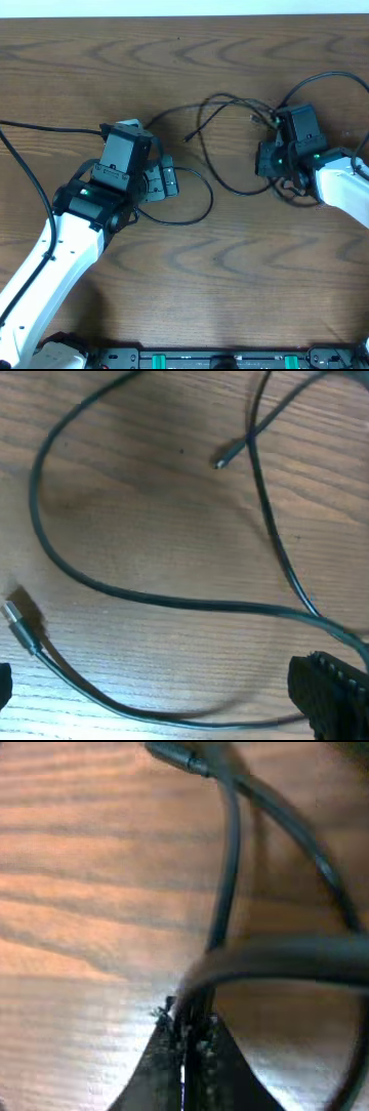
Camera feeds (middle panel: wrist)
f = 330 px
Where does the plug at (19, 622) sit laterally compared with the fingertips? Tell me briefly.
Best guess: 81 mm to the left.

Tell me whether the jaws would still fall short of the plug at (19, 622) once pushed 200 mm along their axis. Answer yes or no.
No.

